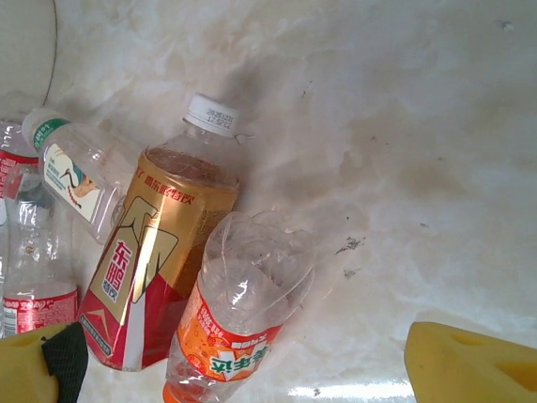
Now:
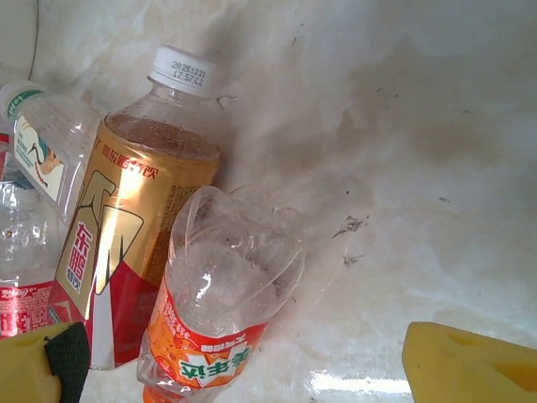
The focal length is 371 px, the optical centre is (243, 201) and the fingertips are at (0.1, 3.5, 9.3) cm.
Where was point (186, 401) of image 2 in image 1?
[205, 397]
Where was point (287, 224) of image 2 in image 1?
[301, 242]
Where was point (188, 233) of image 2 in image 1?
[224, 249]
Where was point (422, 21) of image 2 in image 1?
[408, 88]
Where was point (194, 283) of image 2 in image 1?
[232, 289]
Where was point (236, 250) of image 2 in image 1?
[262, 263]
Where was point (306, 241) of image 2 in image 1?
[315, 257]
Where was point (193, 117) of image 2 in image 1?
[220, 154]
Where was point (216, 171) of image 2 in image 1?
[236, 198]
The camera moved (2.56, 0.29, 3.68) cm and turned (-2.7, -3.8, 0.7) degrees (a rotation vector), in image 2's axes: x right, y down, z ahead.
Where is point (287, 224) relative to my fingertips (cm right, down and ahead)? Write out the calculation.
Same point in image 1: (301, 242)
Lens distortion: small
Corrected for the turn = (301, 242) rotated by (2.7, 3.8, -0.7) degrees = (327, 224)
Parallax in x = 327 − 287 = 40 px
Pixels from centre = 327 − 243 = 84 px
Depth = (focal length × move right − pixels from centre × move ahead) ÷ parallax = (371 × 2.56 − 84 × 3.68) ÷ 40 = (949.76 − 309.12) ÷ 40 = 640.64 ÷ 40 = 16.0 cm
Right of the camera = (x − centre x) × depth ÷ focal length = (287 − 243) × 16.0 ÷ 371 = 1.9 cm
Down from the camera = (y − centre y) × depth ÷ focal length = (224 − 201) × 16.0 ÷ 371 = 1.0 cm
From the fingertips = (right, down, depth) − fingertips = (1.9, 1.0, 16.0) − (0.1, 3.5, 9.3) = (1.8, -2.5, 6.7) cm
Between the fingers? no
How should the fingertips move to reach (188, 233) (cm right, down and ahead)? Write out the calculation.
Same point in image 1: (224, 249)
Lens distortion: small
Corrected for the turn = (224, 249) rotated by (2.7, 3.8, -0.7) degrees = (249, 231)
Parallax in x = 249 − 188 = 61 px
Pixels from centre = 249 − 243 = 6 px
Depth = (focal length × move right − pixels from centre × move ahead) ÷ parallax = (371 × 2.56 − 6 × 3.68) ÷ 61 = (949.76 − 22.08) ÷ 61 = 927.68 ÷ 61 = 15.2 cm
Right of the camera = (x − centre x) × depth ÷ focal length = (188 − 243) × 15.2 ÷ 371 = -2.3 cm
Down from the camera = (y − centre y) × depth ÷ focal length = (233 − 201) × 15.2 ÷ 371 = 1.3 cm
From the fingertips = (right, down, depth) − fingertips = (-2.3, 1.3, 15.2) − (0.1, 3.5, 9.3) = (-2.4, -2.2, 5.9) cm
Between the fingers? no
